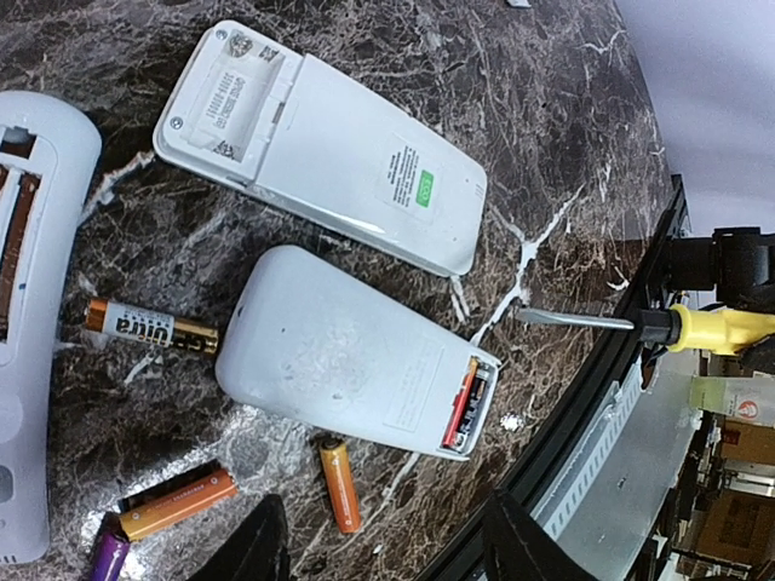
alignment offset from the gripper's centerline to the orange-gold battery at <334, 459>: 1.9cm left, 3.3cm down.
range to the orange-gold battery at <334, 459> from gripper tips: 6.2cm.
